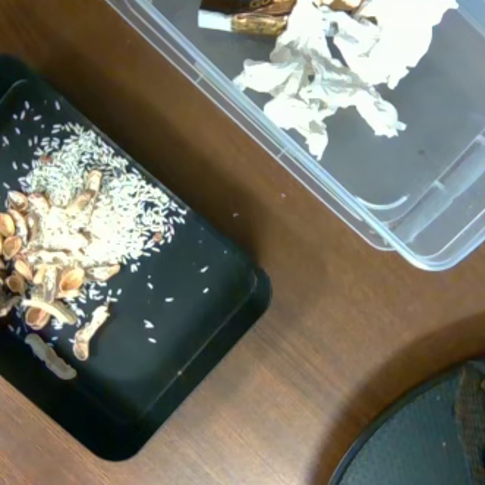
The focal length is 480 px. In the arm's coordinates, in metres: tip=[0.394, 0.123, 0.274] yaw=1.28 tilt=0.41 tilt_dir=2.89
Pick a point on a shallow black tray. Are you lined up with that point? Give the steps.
Shallow black tray: at (112, 406)
Spot straight below the gripper: (235, 254)
Offset right in the image ≈ -0.100 m
Offset up in the image ≈ -0.127 m
Image right, in the arm's axes = (cos(yaw), sin(yaw)) = (cos(1.28), sin(1.28)) = (0.287, 0.958)
Image up, in the arm's axes = (-sin(yaw), cos(yaw)) = (-0.958, 0.287)
Move = offset right * image right + offset up * image up = -0.100 * (0.287, 0.958) + (-0.127) * (-0.958, 0.287) = (0.093, -0.132) m
Target = tip + move = (0.394, 0.123) + (0.093, -0.132) = (0.487, -0.009) m
Distance to move = sqrt(0.093^2 + (-0.132)^2) = 0.161 m
Lined up (within 0.02 m)? 0.161 >= 0.02, so no
